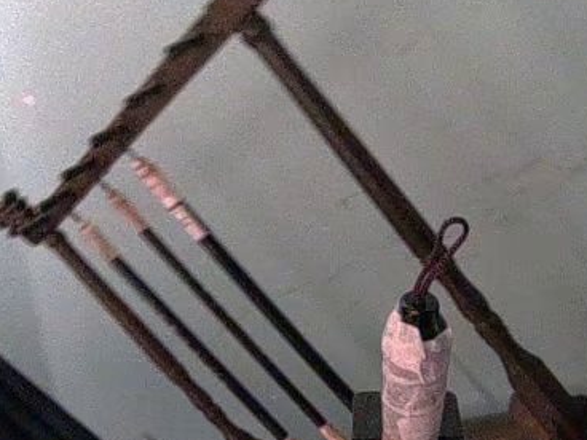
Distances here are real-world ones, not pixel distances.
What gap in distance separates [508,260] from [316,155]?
0.490 feet

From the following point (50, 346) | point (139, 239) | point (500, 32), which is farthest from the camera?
point (50, 346)

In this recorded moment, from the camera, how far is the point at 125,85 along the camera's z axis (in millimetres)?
504

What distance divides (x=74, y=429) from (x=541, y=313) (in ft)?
2.818

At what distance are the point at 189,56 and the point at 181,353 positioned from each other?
514mm

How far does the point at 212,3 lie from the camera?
0.254 meters

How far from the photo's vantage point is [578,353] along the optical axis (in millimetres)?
418

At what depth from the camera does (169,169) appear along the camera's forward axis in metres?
0.537

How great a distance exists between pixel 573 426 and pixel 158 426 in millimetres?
724

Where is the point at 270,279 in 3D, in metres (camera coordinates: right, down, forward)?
(-0.019, 0.052, 0.558)

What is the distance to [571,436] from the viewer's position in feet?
0.905

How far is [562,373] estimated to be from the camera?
0.438 m

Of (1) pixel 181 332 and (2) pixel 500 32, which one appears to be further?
(1) pixel 181 332

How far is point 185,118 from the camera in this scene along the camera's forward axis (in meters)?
0.488

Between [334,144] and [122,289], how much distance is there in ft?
1.662

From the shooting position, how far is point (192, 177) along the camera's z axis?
1.731ft

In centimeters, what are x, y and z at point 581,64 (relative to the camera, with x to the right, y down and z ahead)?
(14.7, -8.0, 30.4)

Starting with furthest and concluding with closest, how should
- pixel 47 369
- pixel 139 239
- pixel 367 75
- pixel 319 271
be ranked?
pixel 47 369 → pixel 139 239 → pixel 319 271 → pixel 367 75

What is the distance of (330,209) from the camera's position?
466 millimetres

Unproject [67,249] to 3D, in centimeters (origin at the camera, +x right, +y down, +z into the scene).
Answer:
(-14.8, 1.9, 44.0)

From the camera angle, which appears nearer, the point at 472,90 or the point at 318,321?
the point at 472,90

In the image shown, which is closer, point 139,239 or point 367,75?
point 367,75

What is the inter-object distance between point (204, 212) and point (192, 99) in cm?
11.1
